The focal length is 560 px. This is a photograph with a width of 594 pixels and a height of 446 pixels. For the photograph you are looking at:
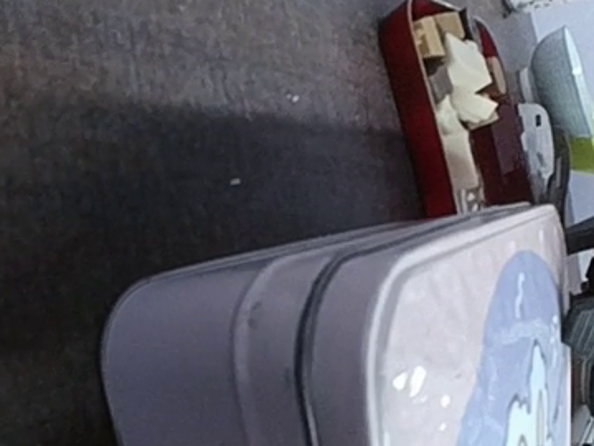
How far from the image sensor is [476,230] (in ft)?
0.405

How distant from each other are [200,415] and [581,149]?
57.9 centimetres

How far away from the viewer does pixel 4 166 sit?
10.8 centimetres

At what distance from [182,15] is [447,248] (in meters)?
0.107

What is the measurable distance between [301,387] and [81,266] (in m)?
0.064

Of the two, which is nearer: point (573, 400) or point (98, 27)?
point (98, 27)

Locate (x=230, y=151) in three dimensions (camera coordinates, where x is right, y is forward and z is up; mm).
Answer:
(-20, 166, 22)

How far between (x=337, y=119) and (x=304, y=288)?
138 mm

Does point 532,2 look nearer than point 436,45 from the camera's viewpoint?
No

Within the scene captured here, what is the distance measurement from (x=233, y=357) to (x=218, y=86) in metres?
0.100

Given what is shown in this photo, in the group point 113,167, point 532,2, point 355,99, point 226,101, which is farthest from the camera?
point 532,2

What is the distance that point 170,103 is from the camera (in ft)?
0.492

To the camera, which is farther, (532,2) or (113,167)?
(532,2)

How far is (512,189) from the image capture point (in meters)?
0.370

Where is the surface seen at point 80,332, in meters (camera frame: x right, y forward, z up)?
(-0.049, 0.116, -0.024)

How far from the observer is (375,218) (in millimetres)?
229

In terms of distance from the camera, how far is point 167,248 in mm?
140

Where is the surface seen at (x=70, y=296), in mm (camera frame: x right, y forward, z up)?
(-51, 116, -16)

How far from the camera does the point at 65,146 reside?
0.121 metres

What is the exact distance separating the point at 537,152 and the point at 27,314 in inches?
14.24

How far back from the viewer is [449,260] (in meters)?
0.104

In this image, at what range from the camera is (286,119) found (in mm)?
192

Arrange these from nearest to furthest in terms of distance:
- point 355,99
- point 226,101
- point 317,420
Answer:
point 317,420 < point 226,101 < point 355,99
